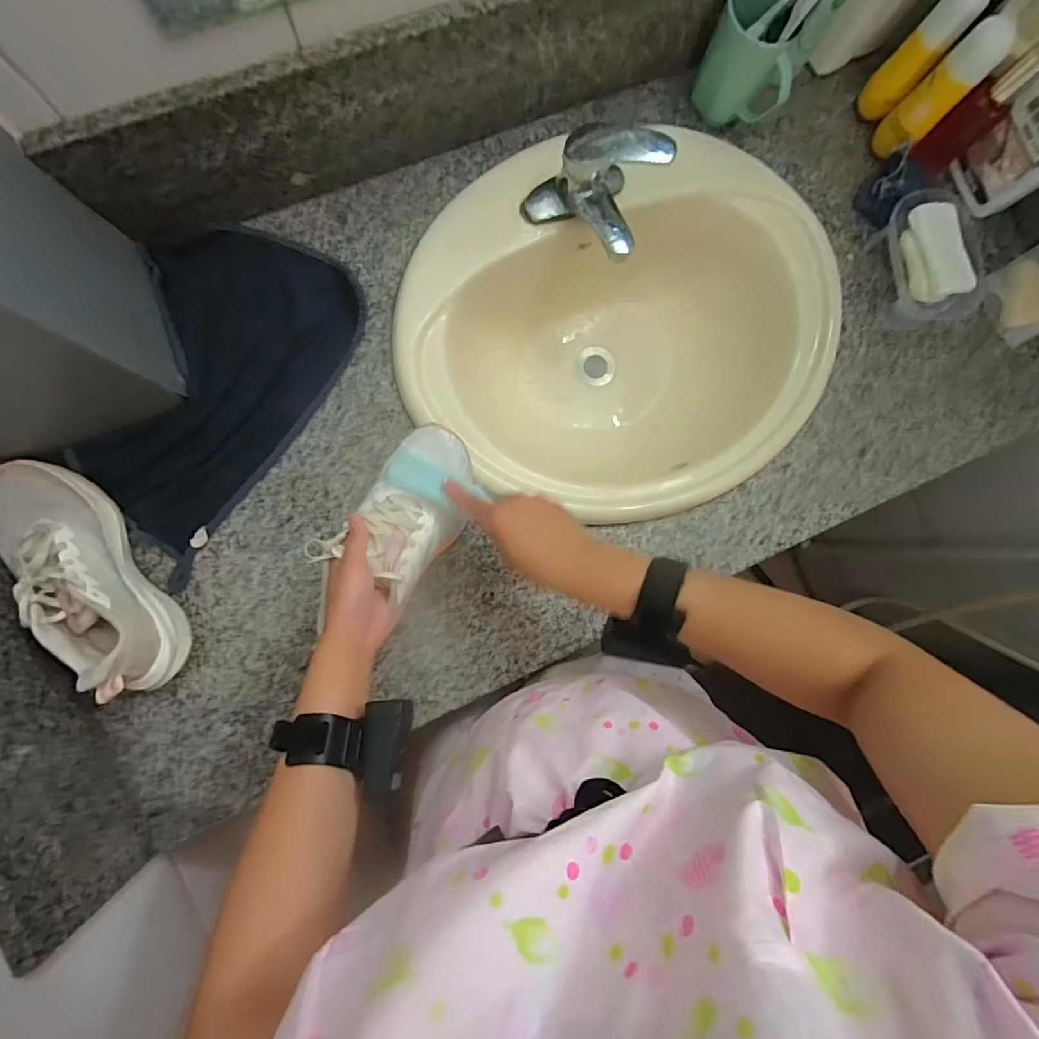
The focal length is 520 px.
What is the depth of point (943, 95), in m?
0.561
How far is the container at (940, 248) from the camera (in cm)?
61.5
